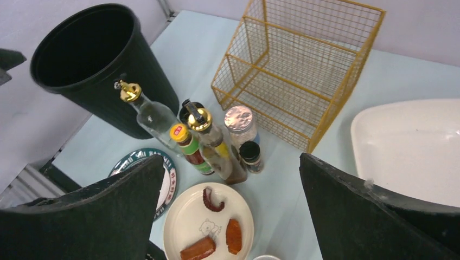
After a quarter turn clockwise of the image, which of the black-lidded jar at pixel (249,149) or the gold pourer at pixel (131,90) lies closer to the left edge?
The black-lidded jar.
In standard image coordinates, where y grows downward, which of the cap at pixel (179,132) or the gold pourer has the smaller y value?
The gold pourer.
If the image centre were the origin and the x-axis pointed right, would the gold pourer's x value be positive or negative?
Negative.
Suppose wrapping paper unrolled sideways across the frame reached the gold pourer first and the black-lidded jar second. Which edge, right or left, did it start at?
Left.
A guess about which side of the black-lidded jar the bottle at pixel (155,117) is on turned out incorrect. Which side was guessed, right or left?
Right.
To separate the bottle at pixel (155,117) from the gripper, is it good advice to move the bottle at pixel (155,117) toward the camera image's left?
Yes.
